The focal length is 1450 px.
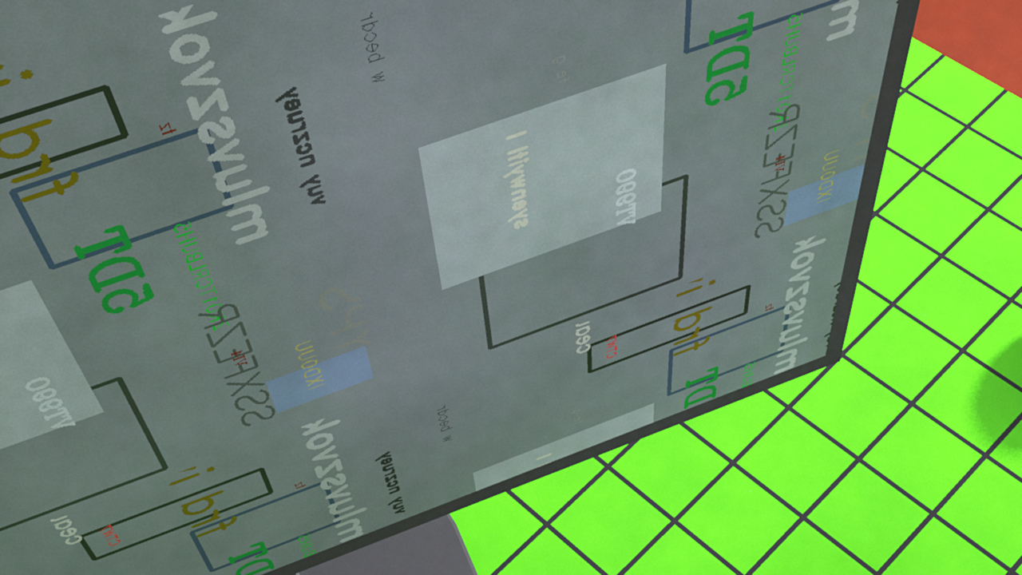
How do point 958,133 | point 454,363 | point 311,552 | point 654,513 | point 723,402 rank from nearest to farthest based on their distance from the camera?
point 454,363
point 311,552
point 723,402
point 654,513
point 958,133

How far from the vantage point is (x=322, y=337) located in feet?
1.58

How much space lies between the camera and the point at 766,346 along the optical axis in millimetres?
606

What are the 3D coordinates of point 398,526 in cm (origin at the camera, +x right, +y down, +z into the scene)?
(-4.7, 9.9, 60.1)

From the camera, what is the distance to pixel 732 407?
798 mm

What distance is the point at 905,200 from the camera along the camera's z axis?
0.88 meters

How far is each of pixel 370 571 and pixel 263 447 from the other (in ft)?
0.79

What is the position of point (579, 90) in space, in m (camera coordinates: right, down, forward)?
(0.021, -0.060, 0.439)

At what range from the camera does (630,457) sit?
783 millimetres

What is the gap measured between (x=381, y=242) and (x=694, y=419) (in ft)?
1.23

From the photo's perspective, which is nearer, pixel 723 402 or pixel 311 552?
pixel 311 552

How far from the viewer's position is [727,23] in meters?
0.44

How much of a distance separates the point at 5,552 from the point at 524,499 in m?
0.32

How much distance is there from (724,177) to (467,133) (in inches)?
4.37

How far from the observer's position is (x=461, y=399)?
0.55 metres

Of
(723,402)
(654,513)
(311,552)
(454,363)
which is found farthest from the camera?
(654,513)

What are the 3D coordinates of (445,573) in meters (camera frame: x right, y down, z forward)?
(-0.033, 0.146, 0.738)

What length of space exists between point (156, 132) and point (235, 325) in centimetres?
9.1

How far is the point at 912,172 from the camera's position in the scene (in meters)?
0.89

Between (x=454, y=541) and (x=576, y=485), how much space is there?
0.07 meters

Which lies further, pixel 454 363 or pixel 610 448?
pixel 610 448

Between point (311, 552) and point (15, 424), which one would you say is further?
point (311, 552)

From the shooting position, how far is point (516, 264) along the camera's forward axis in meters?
0.49
